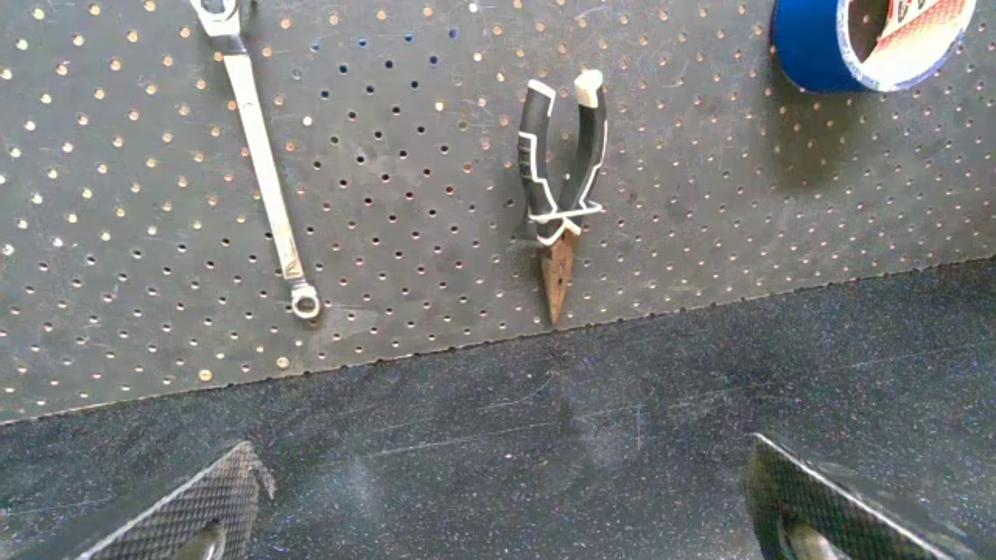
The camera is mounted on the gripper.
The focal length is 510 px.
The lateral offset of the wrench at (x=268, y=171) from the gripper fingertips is 5.6 inches left.
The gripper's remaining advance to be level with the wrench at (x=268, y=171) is 8.3 inches.
